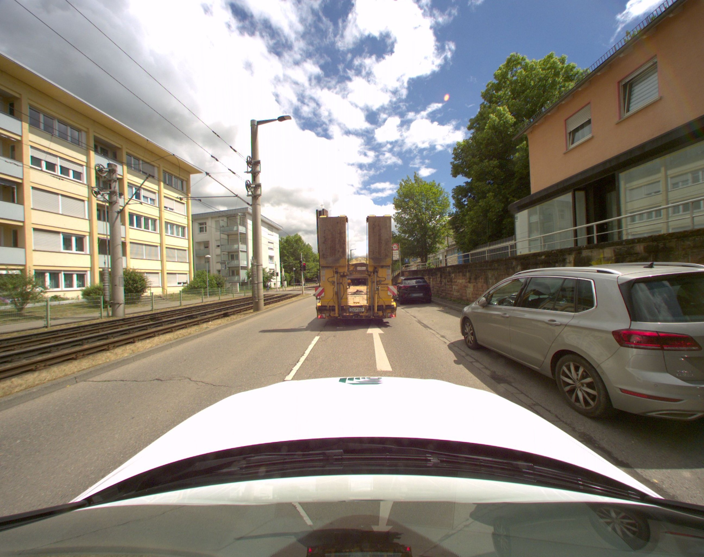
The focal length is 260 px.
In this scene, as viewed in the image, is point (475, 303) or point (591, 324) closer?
point (591, 324)

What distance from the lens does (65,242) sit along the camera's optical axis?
18.9 metres

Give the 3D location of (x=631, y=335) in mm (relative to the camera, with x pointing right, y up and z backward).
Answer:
(2553, -535, -2453)

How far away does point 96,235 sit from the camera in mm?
20292

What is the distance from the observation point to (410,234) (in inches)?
960

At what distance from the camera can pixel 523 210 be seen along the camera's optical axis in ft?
41.3

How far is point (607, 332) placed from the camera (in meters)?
2.57

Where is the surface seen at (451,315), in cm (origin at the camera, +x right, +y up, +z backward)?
(357, -143, -992)

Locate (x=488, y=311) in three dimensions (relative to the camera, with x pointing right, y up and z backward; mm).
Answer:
(2336, -604, -4683)

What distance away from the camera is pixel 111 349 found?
6.92 meters

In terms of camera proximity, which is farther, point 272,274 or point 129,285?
point 272,274

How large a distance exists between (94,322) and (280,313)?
8.72 m

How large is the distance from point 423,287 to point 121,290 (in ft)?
52.1

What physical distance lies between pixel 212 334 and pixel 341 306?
3776mm

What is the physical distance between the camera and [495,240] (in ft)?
55.9

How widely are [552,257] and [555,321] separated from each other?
14.4ft

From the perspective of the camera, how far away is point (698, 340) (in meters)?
2.26

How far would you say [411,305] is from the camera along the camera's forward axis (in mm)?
14069

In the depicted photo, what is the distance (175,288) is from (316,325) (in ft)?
86.9

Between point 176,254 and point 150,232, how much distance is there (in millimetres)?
3662

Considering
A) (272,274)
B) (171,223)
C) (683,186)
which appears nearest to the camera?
(683,186)

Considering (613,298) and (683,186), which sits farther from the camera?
(683,186)

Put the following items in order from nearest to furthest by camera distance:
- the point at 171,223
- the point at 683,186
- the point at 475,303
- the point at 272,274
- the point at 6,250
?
the point at 475,303 → the point at 683,186 → the point at 6,250 → the point at 171,223 → the point at 272,274
